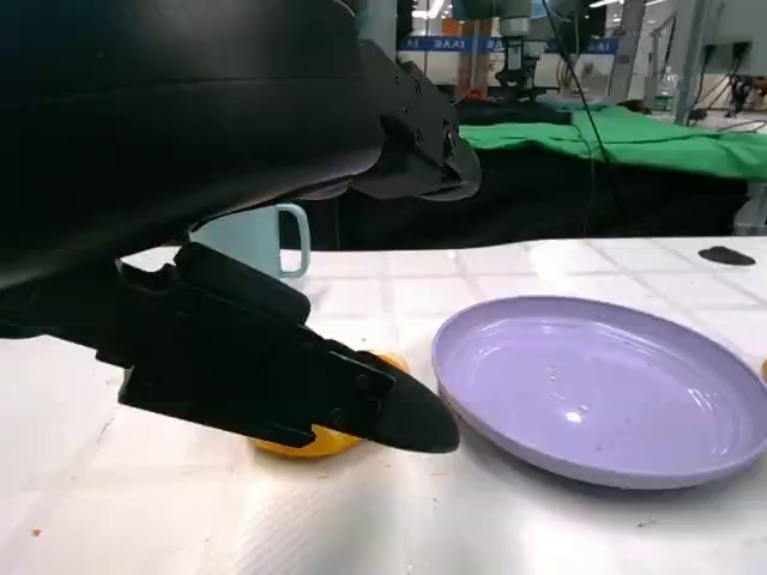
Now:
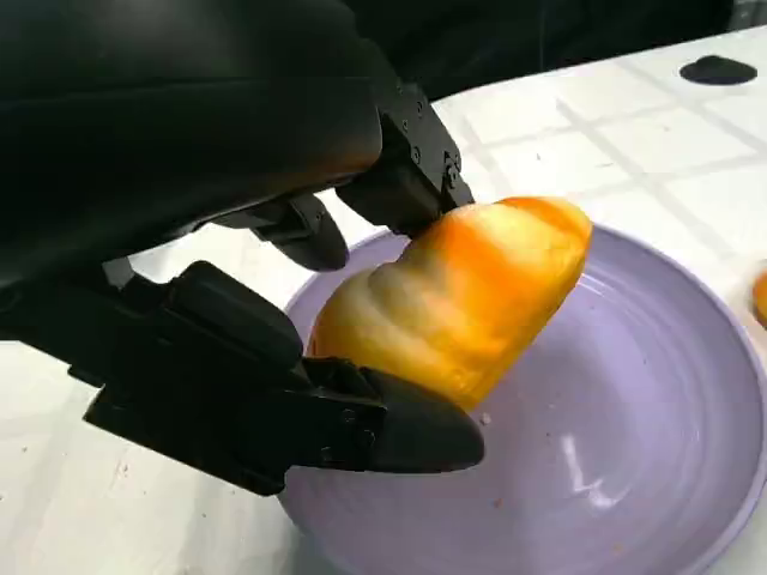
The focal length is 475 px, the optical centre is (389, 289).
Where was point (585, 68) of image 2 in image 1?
[626, 240]
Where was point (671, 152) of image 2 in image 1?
[697, 296]
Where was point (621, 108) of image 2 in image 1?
[656, 266]
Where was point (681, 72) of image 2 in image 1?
[698, 253]
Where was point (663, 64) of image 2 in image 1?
[685, 246]
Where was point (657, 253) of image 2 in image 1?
[697, 333]
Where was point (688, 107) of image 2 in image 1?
[706, 273]
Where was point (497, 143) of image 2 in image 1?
[565, 273]
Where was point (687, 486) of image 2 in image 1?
[731, 453]
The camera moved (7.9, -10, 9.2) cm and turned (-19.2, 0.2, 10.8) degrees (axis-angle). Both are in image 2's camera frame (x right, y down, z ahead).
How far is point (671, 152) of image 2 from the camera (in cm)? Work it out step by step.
In image 1: (697, 296)
Lens distortion: small
Corrected for the turn = (697, 296) rotated by (19.2, -0.2, -10.8) degrees = (698, 68)
Parallax in y = 68 − 152 = -84 px
Pixels from centre = 68 − 289 = -221 px
Depth = (focal length × move down − pixels from centre × move ahead) / parallax = (475 × (-10) − (-221) × 9.2) / (-84) = (-4750 − (-2033.2)) / (-84) = -2716.8 / (-84) = 32.3 cm
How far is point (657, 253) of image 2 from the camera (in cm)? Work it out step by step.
In image 1: (697, 333)
Lens distortion: small
Corrected for the turn = (697, 333) rotated by (19.2, -0.2, -10.8) degrees = (696, 110)
Parallax in y = 110 − 253 = -143 px
Pixels from centre = 110 − 289 = -179 px
Depth = (focal length × move down − pixels from centre × move ahead) / parallax = (475 × (-10) − (-179) × 9.2) / (-143) = (-4750 − (-1646.8)) / (-143) = -3103.2 / (-143) = 21.7 cm
